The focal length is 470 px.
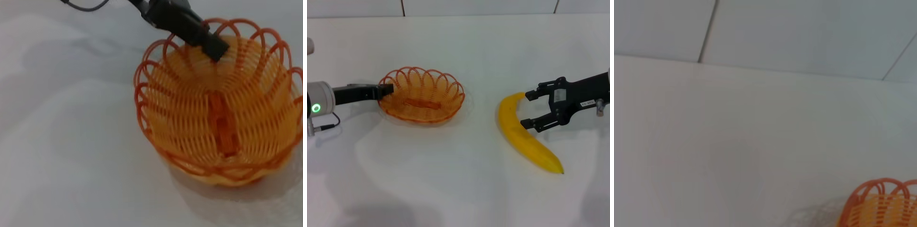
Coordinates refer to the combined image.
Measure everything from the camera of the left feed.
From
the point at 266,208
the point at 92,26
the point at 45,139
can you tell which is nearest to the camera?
the point at 266,208

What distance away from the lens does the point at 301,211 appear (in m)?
0.302

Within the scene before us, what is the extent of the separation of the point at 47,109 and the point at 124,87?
0.235ft

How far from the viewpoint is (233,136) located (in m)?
0.353

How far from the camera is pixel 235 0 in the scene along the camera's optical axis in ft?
1.773

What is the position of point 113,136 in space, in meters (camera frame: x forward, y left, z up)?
(0.386, 0.031, -0.018)

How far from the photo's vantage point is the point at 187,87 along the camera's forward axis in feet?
1.308

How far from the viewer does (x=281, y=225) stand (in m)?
0.296

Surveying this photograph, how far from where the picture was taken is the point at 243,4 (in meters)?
0.531

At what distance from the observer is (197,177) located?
317 mm

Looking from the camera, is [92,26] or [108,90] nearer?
[108,90]

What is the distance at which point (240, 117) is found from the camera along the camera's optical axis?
0.368 meters

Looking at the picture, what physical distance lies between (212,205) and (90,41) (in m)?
0.261

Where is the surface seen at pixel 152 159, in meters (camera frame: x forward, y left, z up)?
(0.359, -0.001, -0.035)

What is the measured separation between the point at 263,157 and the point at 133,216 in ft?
0.331

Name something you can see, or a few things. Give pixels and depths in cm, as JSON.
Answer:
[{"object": "basket", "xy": [229, 121], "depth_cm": 36.6}]

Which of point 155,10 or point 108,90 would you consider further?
point 108,90

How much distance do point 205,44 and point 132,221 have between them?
0.521 feet
